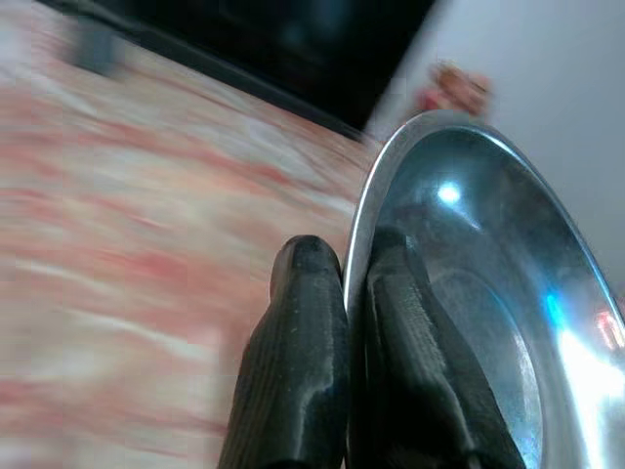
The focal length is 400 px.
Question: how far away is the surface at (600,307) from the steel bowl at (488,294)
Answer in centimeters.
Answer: 6.1

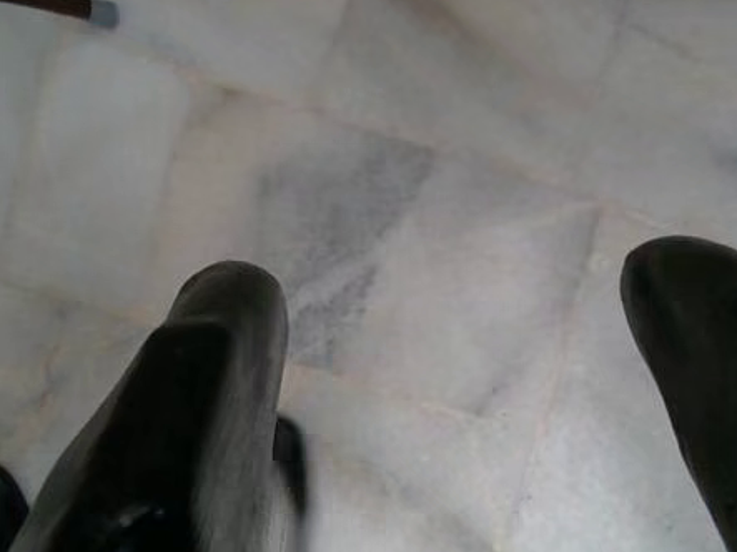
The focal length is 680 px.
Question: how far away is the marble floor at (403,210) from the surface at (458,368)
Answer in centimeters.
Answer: 16.6

